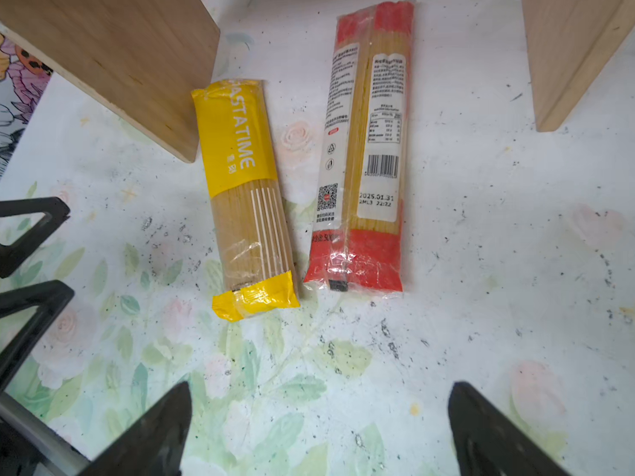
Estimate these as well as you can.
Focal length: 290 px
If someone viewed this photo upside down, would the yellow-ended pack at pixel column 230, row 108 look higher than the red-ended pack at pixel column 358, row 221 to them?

no

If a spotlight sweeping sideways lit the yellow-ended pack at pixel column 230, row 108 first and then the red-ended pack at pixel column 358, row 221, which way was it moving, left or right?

right

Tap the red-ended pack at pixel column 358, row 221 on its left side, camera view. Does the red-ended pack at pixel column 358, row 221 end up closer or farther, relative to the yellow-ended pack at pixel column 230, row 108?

farther

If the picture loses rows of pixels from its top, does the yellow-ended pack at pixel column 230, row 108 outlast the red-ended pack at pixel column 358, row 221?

no

